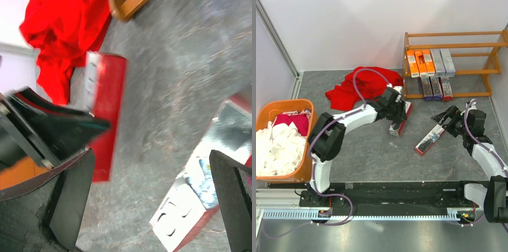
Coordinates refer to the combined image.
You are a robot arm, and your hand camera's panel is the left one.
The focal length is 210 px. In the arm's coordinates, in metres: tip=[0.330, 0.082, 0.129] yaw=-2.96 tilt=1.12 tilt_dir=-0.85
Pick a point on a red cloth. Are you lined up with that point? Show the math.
Red cloth: pixel (61, 37)
Where the gripper would land if lowered vertically: (208, 148)
Offset right in the picture ≈ -0.363 m
Offset up in the picture ≈ 0.228 m
Picture right, in the arm's axes = (cos(yaw), sin(yaw)) = (cos(-2.96), sin(-2.96)) = (-0.984, -0.181)
Picture up, in the arm's axes = (-sin(yaw), cos(yaw)) = (0.181, -0.984)
Move = offset right * picture right + offset up * picture up = -0.363 * (-0.984, -0.181) + 0.228 * (0.181, -0.984) = (0.398, -0.159) m
New position = tip + move = (0.330, 0.082) + (0.398, -0.159) = (0.728, -0.077) m
Length of the move = sqrt(0.398^2 + (-0.159)^2) = 0.429 m
Lined up (within 0.02 m)? 0.429 >= 0.02, so no
